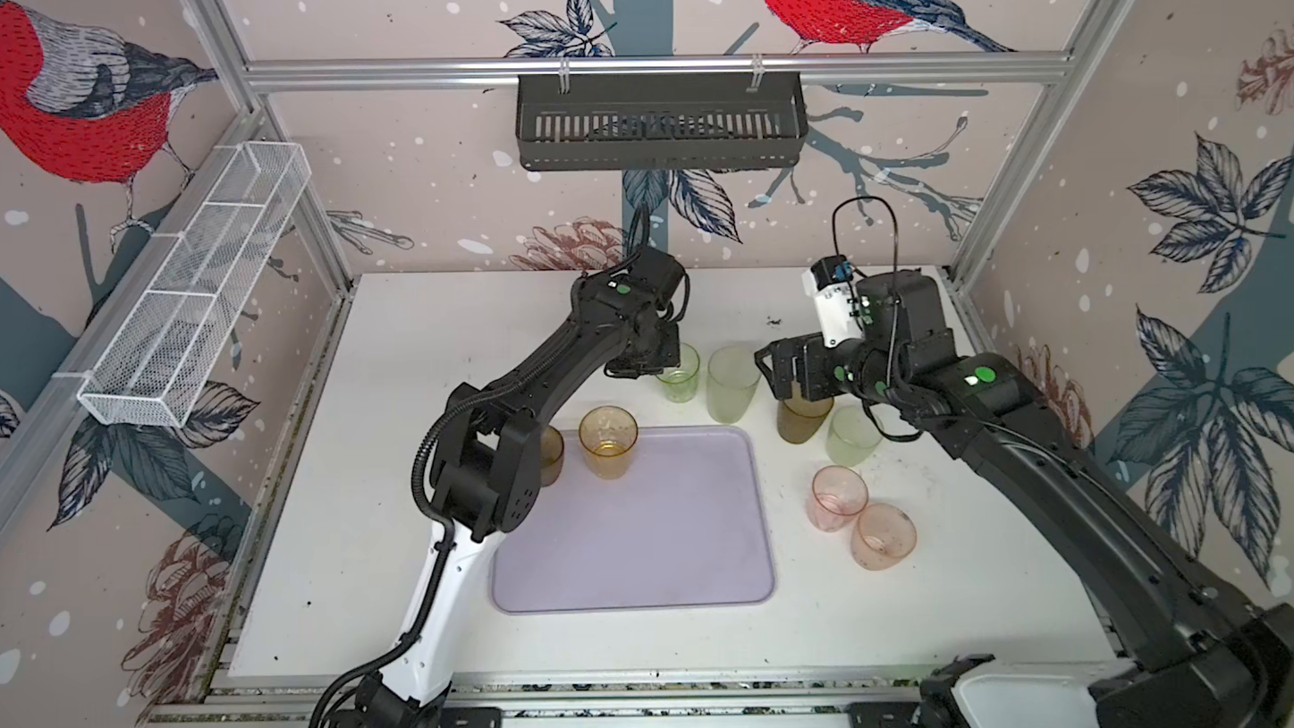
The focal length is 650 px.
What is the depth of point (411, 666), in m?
0.635
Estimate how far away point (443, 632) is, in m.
0.628
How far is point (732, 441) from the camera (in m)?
1.001
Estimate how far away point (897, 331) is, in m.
0.574
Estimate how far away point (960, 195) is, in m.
1.140
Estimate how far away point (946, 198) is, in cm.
114.9
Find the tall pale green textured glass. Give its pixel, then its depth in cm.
(730, 383), 93.1 cm
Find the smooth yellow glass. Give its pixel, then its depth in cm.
(608, 433), 98.1 cm
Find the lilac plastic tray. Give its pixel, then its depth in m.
(641, 518), 0.917 m
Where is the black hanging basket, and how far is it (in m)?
(708, 121), 1.077 m
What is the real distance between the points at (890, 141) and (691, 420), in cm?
55.9
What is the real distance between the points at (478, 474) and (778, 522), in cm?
49.2
